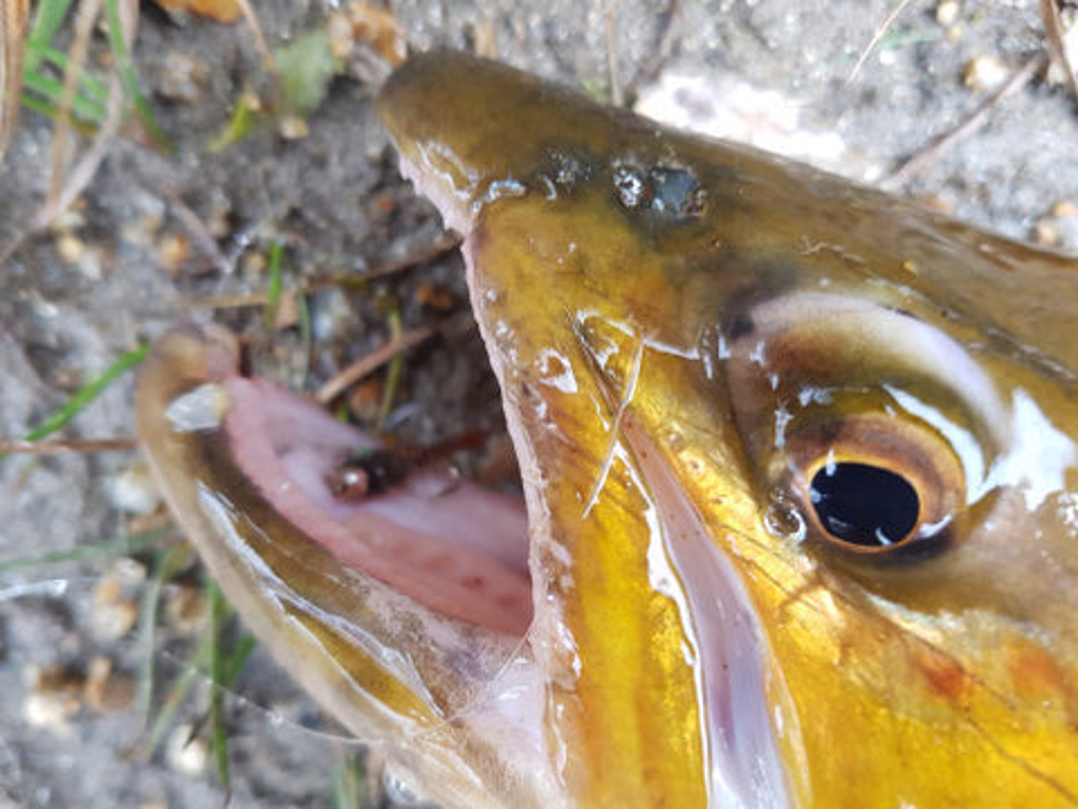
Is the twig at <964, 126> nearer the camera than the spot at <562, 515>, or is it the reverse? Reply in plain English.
The spot at <562, 515>, I think.
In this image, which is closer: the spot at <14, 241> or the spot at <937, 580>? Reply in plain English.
The spot at <937, 580>, it seems.
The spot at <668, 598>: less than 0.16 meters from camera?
Yep
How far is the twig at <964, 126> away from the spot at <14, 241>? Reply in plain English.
Best guess: 0.071 meters.
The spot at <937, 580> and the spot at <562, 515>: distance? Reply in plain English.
Estimated: 0.018 meters.
